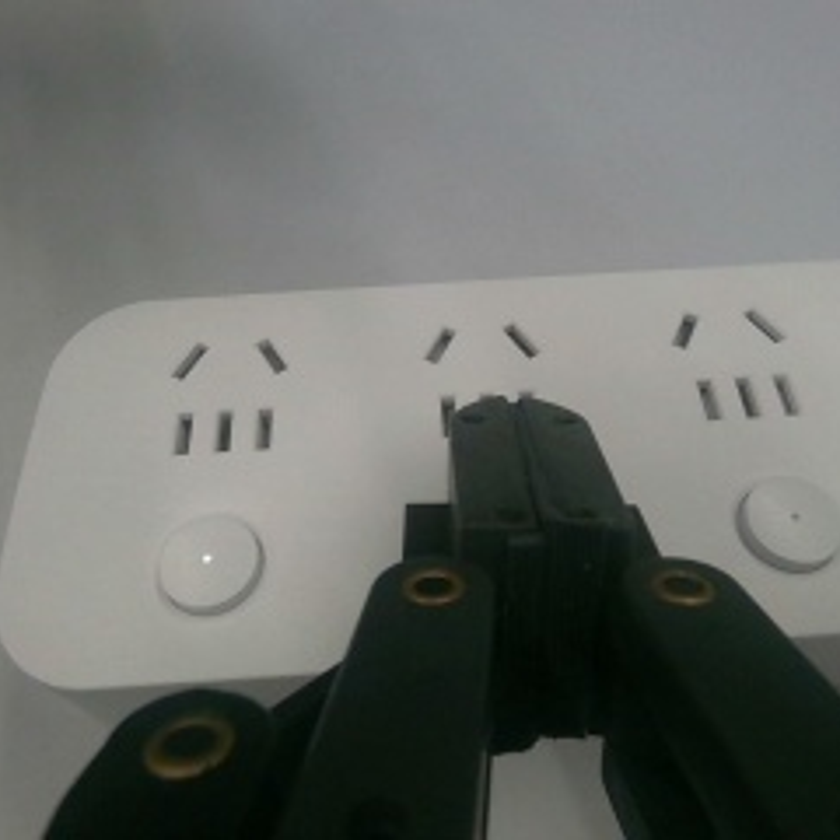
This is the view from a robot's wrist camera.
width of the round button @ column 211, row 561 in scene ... 0.014 metres.
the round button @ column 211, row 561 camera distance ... 0.108 metres.
